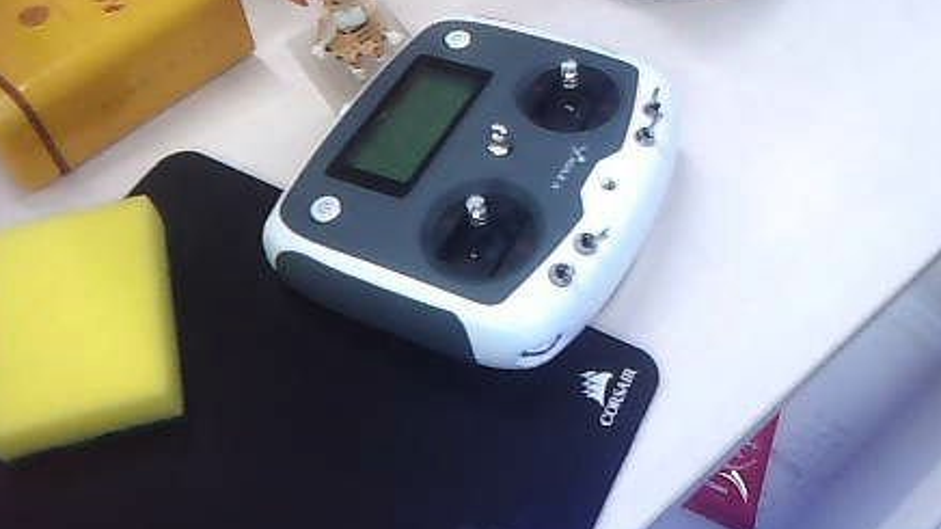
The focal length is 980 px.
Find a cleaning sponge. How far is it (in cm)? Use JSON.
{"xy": [80, 353], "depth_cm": 39.7}
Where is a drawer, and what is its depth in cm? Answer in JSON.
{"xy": [924, 435], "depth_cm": 60.2}
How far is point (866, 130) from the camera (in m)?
0.53
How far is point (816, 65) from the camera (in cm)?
56.1
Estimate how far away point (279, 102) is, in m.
0.53
